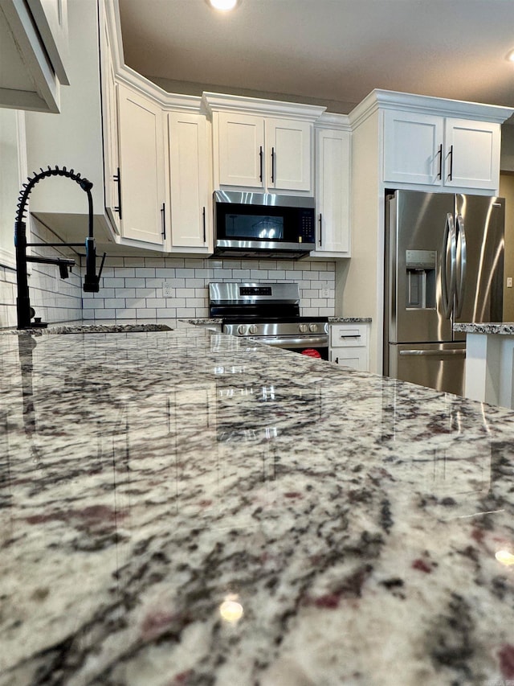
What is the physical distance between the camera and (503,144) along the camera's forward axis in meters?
3.72

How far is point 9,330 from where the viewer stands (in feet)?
4.49

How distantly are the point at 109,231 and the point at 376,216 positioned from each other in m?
1.70

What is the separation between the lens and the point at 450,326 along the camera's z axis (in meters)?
2.74

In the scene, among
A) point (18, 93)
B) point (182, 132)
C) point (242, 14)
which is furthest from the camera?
point (182, 132)

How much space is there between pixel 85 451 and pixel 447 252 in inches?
114

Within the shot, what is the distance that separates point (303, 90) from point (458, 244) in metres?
1.69

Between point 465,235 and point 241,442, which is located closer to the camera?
point 241,442

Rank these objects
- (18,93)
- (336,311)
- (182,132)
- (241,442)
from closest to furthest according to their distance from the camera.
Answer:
(241,442)
(18,93)
(182,132)
(336,311)

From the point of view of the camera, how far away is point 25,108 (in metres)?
1.02

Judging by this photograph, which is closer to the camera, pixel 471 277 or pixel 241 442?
pixel 241 442

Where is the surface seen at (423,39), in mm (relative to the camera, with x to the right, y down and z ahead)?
(1046, -1901, 2602)

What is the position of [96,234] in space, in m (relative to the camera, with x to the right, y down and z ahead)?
(-0.93, -0.63, 2.39)

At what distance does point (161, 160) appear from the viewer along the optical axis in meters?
2.74

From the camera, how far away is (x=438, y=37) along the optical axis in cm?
258

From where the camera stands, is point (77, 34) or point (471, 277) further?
point (471, 277)

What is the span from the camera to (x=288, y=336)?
268cm

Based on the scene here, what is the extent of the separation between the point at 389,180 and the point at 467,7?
96 cm

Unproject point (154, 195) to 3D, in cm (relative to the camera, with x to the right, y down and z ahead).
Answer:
(-67, -97, 273)

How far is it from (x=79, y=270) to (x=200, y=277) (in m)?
0.86

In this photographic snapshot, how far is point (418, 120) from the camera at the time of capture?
2.80 m

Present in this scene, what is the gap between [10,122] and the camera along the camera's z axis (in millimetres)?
1607

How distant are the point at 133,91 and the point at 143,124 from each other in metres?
0.18
